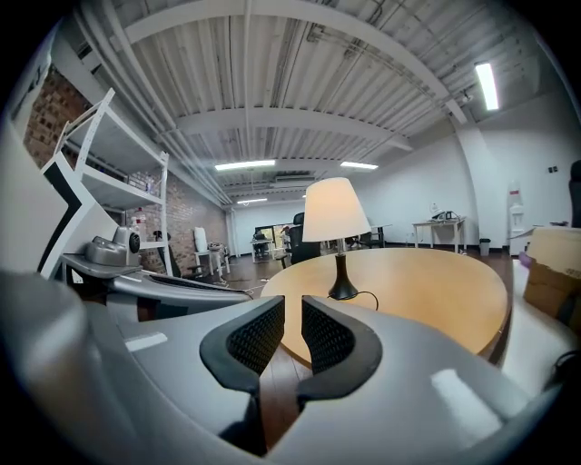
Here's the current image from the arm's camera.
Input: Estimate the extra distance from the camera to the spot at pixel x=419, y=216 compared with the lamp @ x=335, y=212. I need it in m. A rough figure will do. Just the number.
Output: 2.6
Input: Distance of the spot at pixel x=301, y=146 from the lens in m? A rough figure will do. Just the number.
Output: 3.2
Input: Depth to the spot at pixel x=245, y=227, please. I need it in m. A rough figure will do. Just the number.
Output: 5.0
